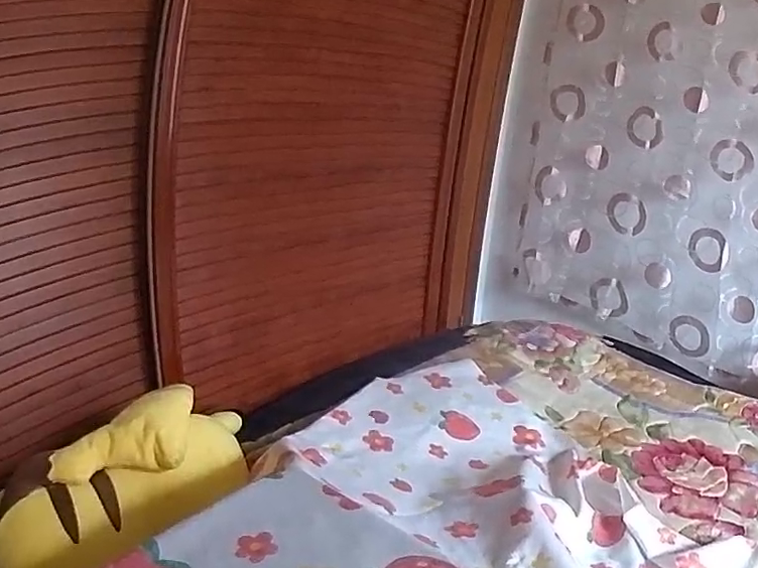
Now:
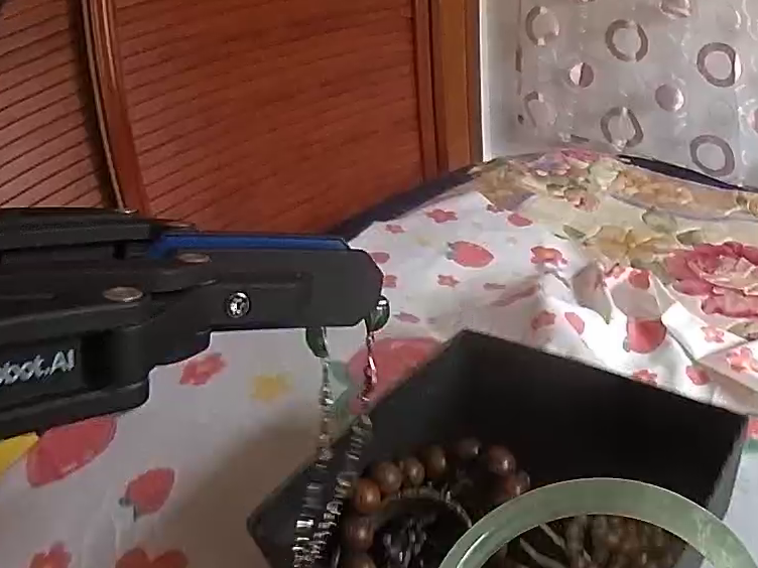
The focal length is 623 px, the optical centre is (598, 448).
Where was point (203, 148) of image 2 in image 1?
[234, 276]
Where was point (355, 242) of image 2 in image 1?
[358, 398]
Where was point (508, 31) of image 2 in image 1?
[518, 186]
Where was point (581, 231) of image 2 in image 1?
[560, 413]
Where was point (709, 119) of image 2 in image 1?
[691, 301]
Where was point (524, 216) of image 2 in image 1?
[511, 391]
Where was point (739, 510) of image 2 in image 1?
out of view
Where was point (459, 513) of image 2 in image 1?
out of view
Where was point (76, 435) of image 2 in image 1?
out of view
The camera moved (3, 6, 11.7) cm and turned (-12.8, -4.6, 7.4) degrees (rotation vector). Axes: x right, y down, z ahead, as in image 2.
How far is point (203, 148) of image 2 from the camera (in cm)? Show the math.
In image 1: (234, 276)
Lens distortion: too large to triangulate
Depth by eye ≈ 72.6 cm
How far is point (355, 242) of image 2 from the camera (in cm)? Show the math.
In image 1: (358, 398)
Lens distortion: too large to triangulate
Depth by eye ≈ 89.0 cm
